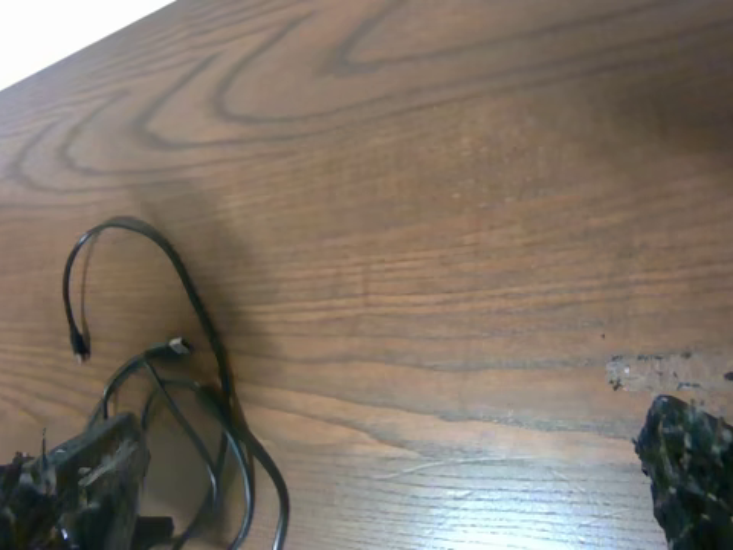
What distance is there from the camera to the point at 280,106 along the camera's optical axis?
0.34 m

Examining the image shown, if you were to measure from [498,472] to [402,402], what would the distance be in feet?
0.20

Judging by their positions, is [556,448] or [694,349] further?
[556,448]

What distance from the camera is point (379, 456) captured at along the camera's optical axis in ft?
0.93

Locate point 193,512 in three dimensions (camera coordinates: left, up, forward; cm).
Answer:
(12.1, -16.7, 35.0)

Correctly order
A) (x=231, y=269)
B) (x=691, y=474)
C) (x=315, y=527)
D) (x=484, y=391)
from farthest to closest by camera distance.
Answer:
(x=231, y=269) > (x=315, y=527) > (x=484, y=391) > (x=691, y=474)

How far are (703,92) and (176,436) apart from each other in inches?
15.10

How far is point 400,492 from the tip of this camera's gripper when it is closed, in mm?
200

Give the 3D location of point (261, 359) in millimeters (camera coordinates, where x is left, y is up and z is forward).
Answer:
(69, -56, 332)

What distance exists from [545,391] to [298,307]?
0.16 meters

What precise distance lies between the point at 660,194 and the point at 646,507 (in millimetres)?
141

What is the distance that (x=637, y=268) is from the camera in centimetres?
22.6

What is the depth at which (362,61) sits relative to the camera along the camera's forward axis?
0.31 meters

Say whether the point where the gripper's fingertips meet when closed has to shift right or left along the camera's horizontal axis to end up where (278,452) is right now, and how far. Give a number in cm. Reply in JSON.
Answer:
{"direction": "left", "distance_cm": 5.8}

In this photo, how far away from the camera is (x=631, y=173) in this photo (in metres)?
0.23

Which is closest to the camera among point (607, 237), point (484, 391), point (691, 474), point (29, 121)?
point (691, 474)

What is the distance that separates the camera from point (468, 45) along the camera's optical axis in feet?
0.92

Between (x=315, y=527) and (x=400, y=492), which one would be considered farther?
(x=315, y=527)

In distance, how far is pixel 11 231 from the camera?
1.679ft

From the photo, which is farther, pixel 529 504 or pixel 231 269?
pixel 231 269

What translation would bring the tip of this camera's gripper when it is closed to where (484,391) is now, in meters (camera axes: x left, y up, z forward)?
(-0.059, -0.026, 0.161)

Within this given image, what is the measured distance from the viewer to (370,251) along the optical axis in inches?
11.75

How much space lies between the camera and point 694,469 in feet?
0.26

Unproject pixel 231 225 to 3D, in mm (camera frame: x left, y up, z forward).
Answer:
(97, 36, 358)

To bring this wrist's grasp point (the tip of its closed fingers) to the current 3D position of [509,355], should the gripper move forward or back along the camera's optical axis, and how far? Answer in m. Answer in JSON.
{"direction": "forward", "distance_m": 0.157}

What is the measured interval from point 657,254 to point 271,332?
229 mm

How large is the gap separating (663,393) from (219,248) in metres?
0.29
